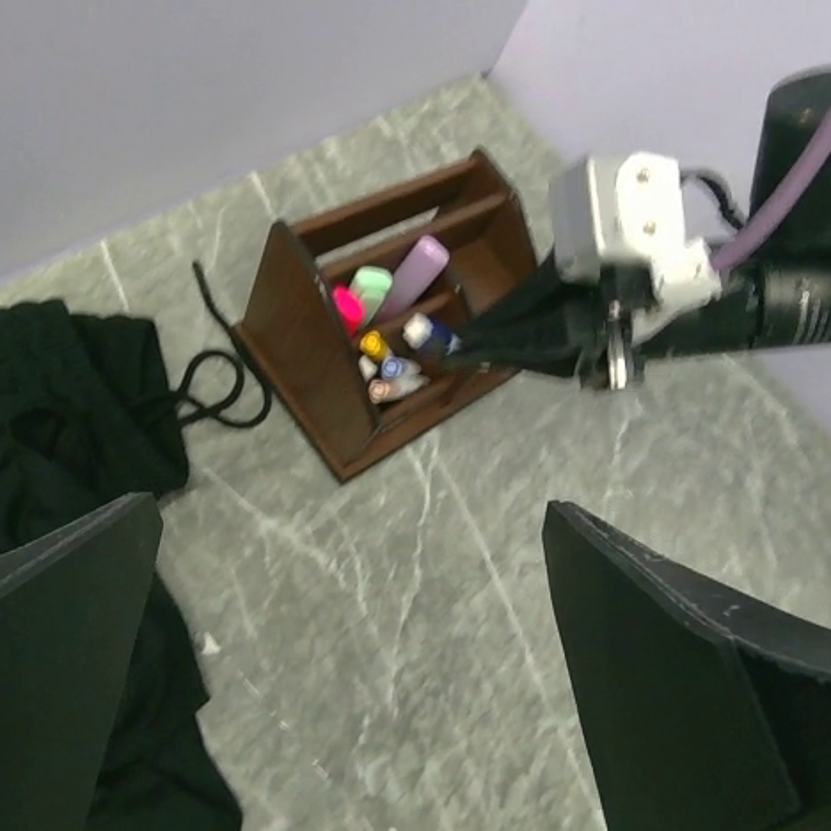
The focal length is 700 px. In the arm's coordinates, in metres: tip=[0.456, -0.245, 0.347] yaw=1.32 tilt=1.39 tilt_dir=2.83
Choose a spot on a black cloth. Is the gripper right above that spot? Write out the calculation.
Black cloth: pixel (27, 416)
Spot straight below the gripper: (200, 700)
Error right in the image ≈ -0.120 m
Error up in the image ≈ 0.133 m
Image right, in the arm's axes = (cos(yaw), sin(yaw)) = (cos(1.32), sin(1.32)) = (0.248, 0.969)
Image up, in the arm's axes = (-sin(yaw), cos(yaw)) = (-0.969, 0.248)
Move = error right × image right + error up × image up = -0.120 × (0.248, 0.969) + 0.133 × (-0.969, 0.248) = (-0.159, -0.083) m
Target = tip + move = (0.456, -0.245) + (-0.159, -0.083) = (0.297, -0.328) m
Distance to move = √((-0.159)² + (-0.083)²) = 0.179 m
Lined up (within 0.02 m)? 0.179 ≥ 0.02, so no
